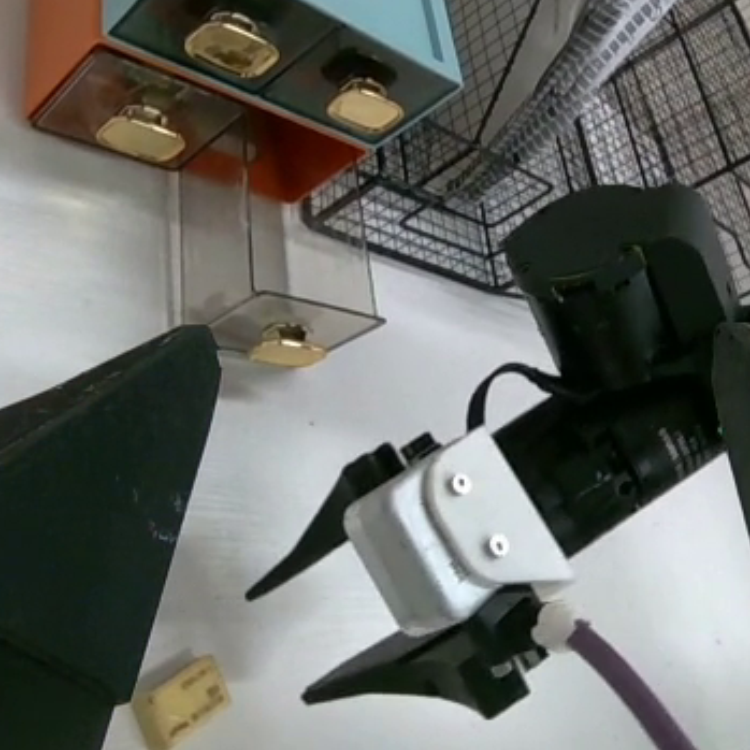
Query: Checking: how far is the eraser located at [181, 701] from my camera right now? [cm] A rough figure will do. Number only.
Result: 33
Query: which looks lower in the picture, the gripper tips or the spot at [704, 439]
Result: the spot at [704, 439]
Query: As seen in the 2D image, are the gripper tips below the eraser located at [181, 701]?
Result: no
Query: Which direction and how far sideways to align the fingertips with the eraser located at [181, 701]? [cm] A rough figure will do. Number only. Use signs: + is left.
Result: 12
